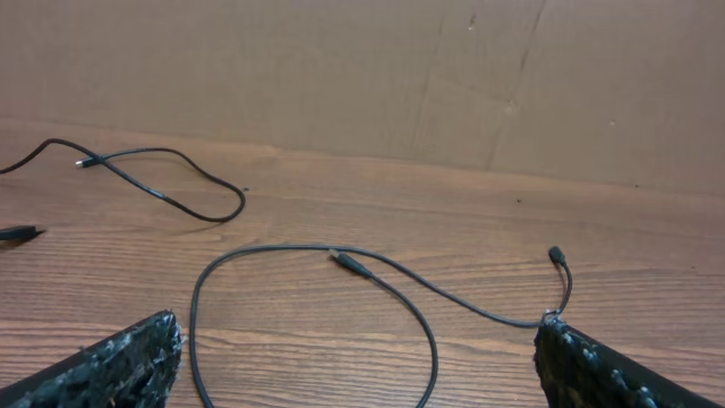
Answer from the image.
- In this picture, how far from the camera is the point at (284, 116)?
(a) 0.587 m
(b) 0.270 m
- (a)
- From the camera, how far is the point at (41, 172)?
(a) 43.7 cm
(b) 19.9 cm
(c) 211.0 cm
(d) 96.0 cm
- (a)
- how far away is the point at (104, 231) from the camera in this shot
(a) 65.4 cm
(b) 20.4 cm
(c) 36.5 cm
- (c)
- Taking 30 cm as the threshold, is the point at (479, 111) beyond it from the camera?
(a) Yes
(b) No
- (a)
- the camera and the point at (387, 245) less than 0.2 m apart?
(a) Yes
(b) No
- (b)
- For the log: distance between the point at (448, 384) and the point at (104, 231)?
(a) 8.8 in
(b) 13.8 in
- (b)
